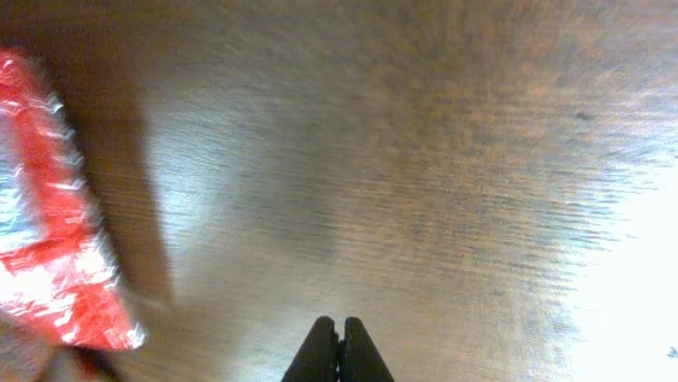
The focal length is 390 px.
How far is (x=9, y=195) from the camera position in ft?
0.359

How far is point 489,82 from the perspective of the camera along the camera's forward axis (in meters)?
0.075

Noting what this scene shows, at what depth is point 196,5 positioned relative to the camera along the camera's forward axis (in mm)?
88

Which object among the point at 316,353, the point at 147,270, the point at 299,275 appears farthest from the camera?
the point at 147,270

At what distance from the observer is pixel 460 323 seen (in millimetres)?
107

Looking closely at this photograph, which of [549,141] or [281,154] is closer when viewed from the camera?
[549,141]

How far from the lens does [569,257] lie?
0.086m

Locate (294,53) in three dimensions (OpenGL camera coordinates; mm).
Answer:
(-10, 30, -85)

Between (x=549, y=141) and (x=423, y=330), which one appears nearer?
(x=549, y=141)

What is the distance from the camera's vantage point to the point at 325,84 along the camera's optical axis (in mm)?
87

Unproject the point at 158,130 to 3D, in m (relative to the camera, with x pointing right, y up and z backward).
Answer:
(-0.052, 0.017, -0.111)

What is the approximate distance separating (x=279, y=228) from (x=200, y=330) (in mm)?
75

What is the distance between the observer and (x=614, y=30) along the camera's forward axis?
6.4cm

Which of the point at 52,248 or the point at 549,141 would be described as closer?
the point at 549,141

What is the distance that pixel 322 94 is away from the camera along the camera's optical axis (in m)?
0.088

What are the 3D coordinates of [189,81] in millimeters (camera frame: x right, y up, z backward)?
(-38, 28, -99)

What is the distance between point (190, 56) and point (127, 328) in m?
0.110

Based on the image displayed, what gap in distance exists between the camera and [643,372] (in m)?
0.094

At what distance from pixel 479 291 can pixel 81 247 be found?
12.2 centimetres

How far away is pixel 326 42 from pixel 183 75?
40 mm

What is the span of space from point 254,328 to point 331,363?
0.078m

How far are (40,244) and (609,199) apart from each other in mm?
153

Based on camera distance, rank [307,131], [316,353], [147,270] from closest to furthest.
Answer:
[316,353], [307,131], [147,270]
